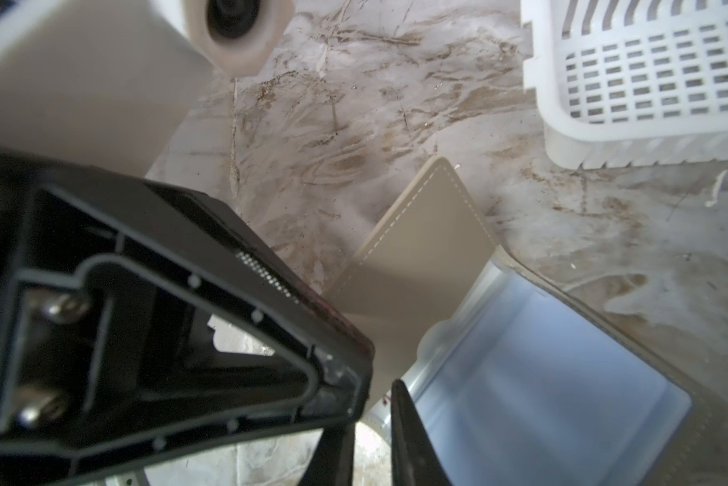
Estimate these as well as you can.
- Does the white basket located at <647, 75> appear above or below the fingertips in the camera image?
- above
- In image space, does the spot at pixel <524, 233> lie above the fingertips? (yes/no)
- yes
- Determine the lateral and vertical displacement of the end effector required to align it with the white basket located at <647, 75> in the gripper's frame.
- right 0.137 m and up 0.097 m
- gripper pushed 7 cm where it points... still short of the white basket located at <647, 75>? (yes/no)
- yes
